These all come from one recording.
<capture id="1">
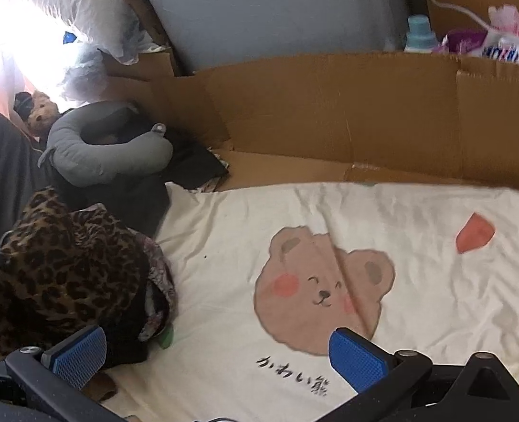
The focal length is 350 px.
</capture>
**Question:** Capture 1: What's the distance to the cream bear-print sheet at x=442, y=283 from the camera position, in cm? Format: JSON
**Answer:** {"result_cm": 42.5}

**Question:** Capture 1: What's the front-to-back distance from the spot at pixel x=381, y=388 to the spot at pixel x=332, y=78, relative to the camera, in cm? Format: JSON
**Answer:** {"result_cm": 49.7}

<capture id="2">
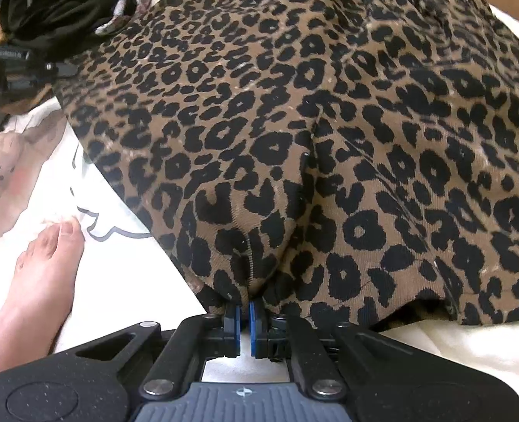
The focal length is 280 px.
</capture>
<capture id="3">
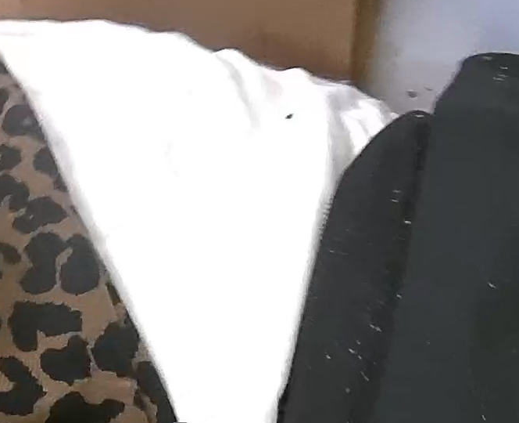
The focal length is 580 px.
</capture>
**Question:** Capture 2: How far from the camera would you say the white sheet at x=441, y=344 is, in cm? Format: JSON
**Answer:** {"result_cm": 11.9}

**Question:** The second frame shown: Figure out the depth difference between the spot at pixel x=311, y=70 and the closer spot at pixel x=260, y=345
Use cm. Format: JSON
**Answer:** {"result_cm": 10.6}

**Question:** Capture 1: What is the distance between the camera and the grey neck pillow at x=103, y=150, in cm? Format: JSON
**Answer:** {"result_cm": 66.9}

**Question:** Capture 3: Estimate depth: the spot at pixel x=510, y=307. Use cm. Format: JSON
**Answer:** {"result_cm": 16.1}

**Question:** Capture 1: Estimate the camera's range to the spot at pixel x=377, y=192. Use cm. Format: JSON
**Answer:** {"result_cm": 58.1}

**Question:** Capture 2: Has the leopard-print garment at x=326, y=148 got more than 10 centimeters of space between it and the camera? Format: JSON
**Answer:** {"result": true}

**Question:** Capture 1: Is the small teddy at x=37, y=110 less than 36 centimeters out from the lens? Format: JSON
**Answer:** {"result": false}

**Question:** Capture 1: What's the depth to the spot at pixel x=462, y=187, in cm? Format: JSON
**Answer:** {"result_cm": 51.8}

